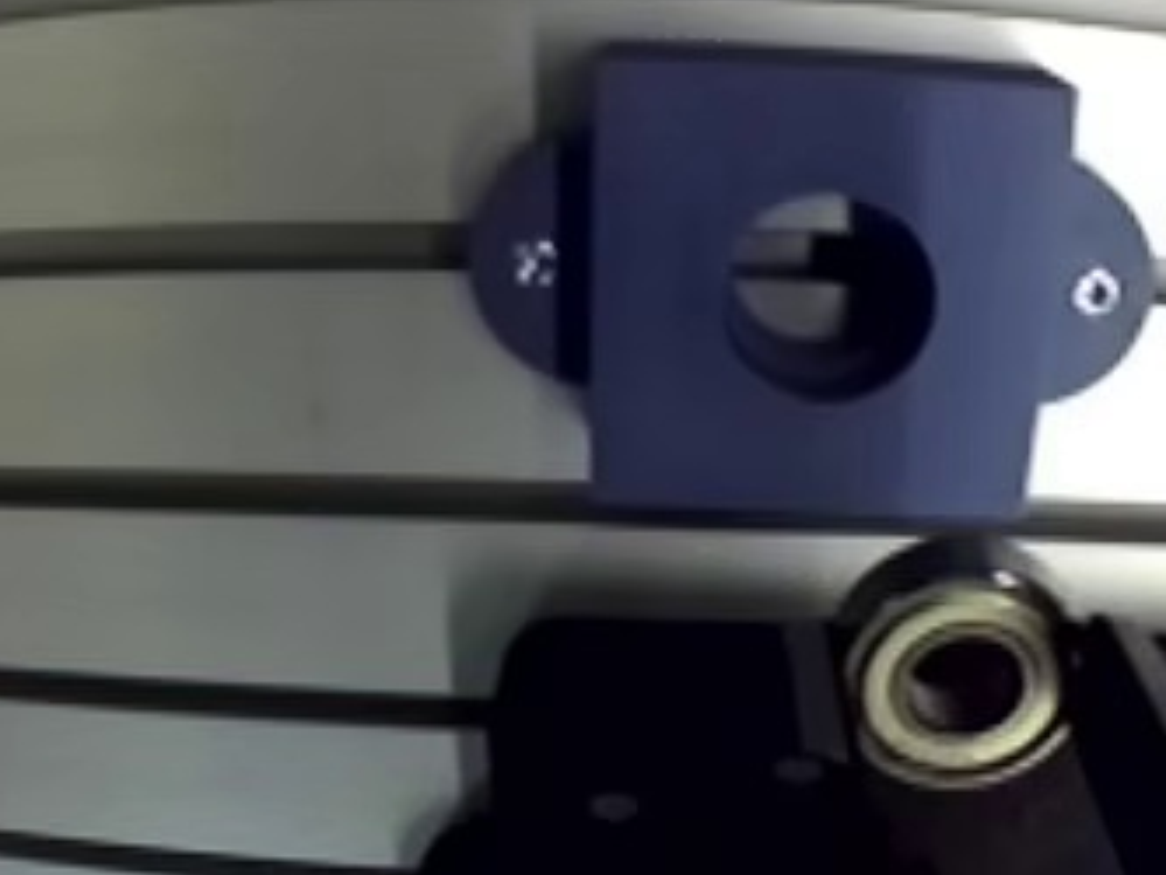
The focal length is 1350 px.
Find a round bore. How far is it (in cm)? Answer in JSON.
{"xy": [831, 292], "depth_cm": 23.7}
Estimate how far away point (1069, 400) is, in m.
0.25
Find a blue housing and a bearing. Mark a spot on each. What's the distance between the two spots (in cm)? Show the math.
Blue housing: at (653, 306), depth ≈ 21.2 cm
Bearing: at (957, 673), depth ≈ 17.9 cm
Gap in the image plane ≈ 7.0 cm
Depth gap = 21.2 − 17.9 = 3.3 cm
Straight-line distance = √(gap in the image plane² + depth gap²) = √(7.0² + 3.3²) = 7.7 cm
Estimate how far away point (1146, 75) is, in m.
0.22
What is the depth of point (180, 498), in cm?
25.8
